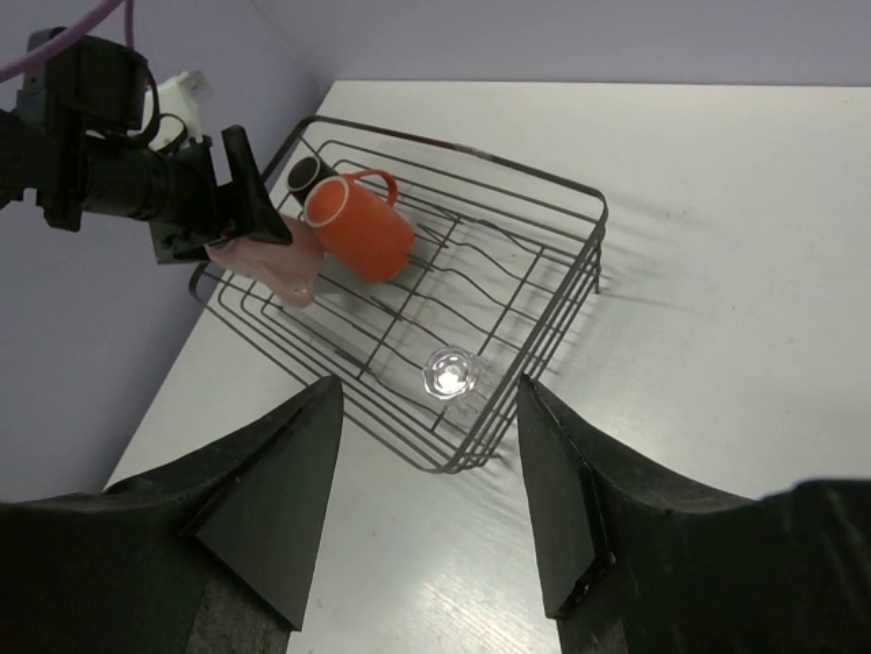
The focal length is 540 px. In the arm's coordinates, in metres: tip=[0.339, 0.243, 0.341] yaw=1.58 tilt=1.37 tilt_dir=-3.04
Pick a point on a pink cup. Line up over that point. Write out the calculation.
Pink cup: pixel (289, 269)
Spot straight below the gripper: (635, 522)
Gap right in the picture ≈ -0.292 m
Gap up in the picture ≈ 0.253 m
Picture right, in the arm's axes = (cos(yaw), sin(yaw)) = (cos(1.58), sin(1.58)) = (-0.009, 1.000)
Picture up, in the arm's axes = (-sin(yaw), cos(yaw)) = (-1.000, -0.009)
Move = gap right × picture right + gap up × picture up = -0.292 × (-0.009, 1.000) + 0.253 × (-1.000, -0.009) = (-0.250, -0.294) m
New position = tip + move = (0.339, 0.243) + (-0.250, -0.294) = (0.089, -0.051) m
Length of the move = √((-0.250)² + (-0.294)²) = 0.386 m
Lined up before the move (within 0.02 m)? 0.386 ≥ 0.02, so no
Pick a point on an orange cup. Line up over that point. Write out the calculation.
Orange cup: pixel (358, 228)
Spot straight below the gripper: (635, 522)
Gap right in the picture ≈ -0.203 m
Gap up in the picture ≈ 0.271 m
Picture right, in the arm's axes = (cos(yaw), sin(yaw)) = (cos(1.58), sin(1.58)) = (-0.009, 1.000)
Picture up, in the arm's axes = (-sin(yaw), cos(yaw)) = (-1.000, -0.009)
Move = gap right × picture right + gap up × picture up = -0.203 × (-0.009, 1.000) + 0.271 × (-1.000, -0.009) = (-0.269, -0.205) m
New position = tip + move = (0.339, 0.243) + (-0.269, -0.205) = (0.070, 0.038) m
Length of the move = √((-0.269)² + (-0.205)²) = 0.338 m
Lined up before the move (within 0.02 m)? 0.338 ≥ 0.02, so no
